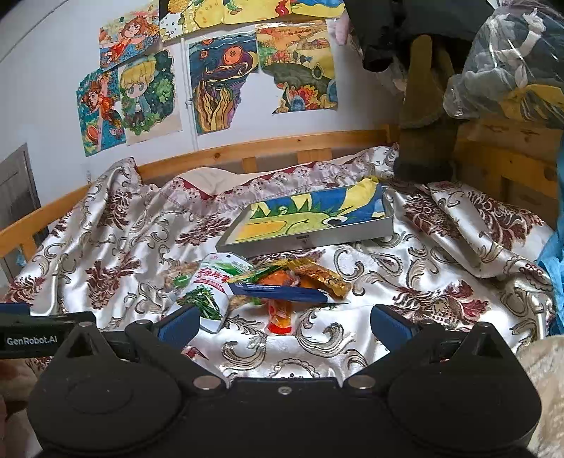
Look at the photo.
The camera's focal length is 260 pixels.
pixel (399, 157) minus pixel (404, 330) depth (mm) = 431
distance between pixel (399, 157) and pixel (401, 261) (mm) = 247
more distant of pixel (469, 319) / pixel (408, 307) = pixel (408, 307)
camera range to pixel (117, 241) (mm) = 614
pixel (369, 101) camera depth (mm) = 843
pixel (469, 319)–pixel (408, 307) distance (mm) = 88
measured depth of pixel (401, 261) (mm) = 428
